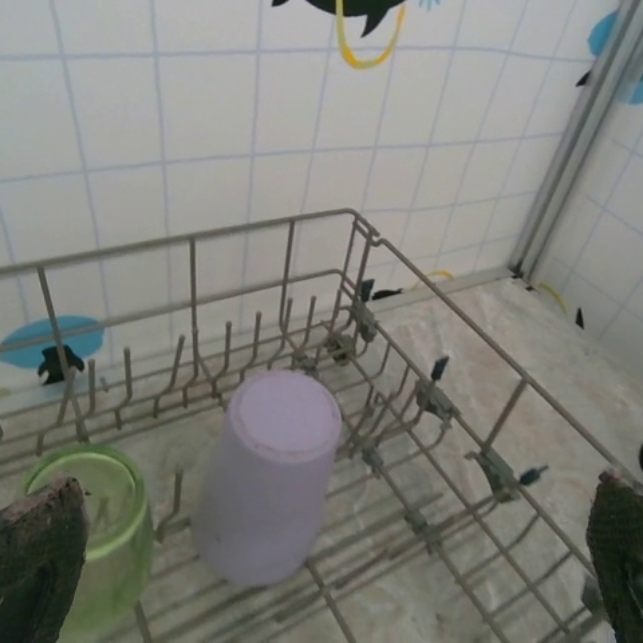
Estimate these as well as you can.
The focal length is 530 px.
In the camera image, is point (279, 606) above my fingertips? no
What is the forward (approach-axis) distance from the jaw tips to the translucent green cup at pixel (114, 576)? 0.110 m
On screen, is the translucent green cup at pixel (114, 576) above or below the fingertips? below
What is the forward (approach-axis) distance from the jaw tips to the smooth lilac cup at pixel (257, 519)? 0.138 m
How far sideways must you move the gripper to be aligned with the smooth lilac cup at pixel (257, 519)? left by 0.043 m
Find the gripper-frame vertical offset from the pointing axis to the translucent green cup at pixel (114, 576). down by 0.168 m
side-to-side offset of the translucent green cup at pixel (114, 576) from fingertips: left by 0.115 m
